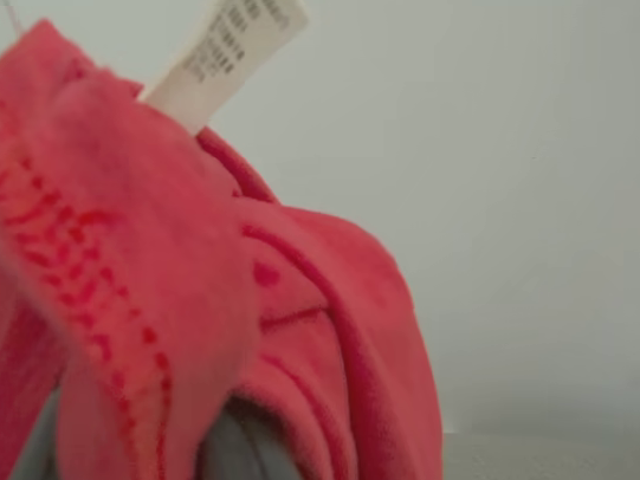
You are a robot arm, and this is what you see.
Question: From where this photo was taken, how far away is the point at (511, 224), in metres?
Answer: Around 0.655 m.

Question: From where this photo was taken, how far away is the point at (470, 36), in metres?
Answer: Around 0.556 m.

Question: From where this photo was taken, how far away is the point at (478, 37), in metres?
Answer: Around 0.559 m.

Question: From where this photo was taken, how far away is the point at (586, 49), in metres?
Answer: Around 0.597 m.

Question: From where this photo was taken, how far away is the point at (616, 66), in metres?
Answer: Around 0.615 m.

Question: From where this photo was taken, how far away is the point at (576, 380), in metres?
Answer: Around 0.783 m.

